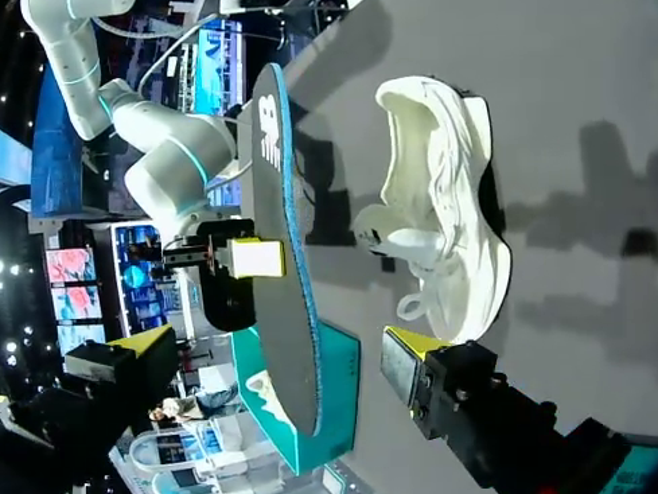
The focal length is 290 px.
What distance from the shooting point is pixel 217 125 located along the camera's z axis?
37.1cm

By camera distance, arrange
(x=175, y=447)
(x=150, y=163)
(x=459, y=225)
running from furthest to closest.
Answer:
1. (x=175, y=447)
2. (x=150, y=163)
3. (x=459, y=225)

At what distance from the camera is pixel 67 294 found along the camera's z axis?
3.982 metres

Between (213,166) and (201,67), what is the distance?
228.5 centimetres

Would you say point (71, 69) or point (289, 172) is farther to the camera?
point (71, 69)

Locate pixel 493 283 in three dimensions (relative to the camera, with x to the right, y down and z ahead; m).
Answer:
(0.166, 0.038, 0.252)

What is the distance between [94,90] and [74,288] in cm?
614.1

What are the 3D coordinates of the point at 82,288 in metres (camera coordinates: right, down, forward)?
(-5.000, 0.977, 4.206)

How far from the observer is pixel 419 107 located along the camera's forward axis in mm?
263

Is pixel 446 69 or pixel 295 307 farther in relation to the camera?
pixel 446 69

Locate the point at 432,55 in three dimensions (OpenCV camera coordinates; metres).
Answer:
(0.147, -0.246, 0.297)

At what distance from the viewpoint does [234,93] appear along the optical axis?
2116 mm

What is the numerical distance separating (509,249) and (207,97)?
96.88 inches

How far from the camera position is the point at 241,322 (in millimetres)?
268

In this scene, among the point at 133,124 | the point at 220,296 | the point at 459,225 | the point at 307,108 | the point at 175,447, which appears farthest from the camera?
the point at 175,447

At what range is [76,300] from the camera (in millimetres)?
4104

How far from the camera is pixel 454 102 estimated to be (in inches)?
9.21

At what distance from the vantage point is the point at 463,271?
24.8cm

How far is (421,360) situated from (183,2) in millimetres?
6116

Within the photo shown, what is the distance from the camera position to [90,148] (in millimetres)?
1807

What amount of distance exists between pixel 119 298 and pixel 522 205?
6540mm

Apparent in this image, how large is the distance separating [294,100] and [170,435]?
21.177 feet
